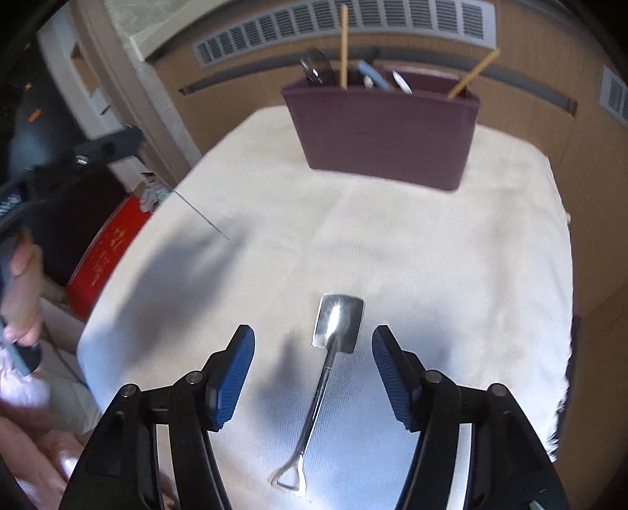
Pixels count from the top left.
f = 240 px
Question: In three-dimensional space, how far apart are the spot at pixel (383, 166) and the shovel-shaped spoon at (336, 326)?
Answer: 16 cm

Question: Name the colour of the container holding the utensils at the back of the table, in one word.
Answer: Purple

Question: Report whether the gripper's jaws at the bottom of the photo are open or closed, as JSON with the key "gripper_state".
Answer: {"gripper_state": "open"}

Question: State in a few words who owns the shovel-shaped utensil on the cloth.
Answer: Can't tell from the photo.

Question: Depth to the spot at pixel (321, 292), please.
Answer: 19 cm

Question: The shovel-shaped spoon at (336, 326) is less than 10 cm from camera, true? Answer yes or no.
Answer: No

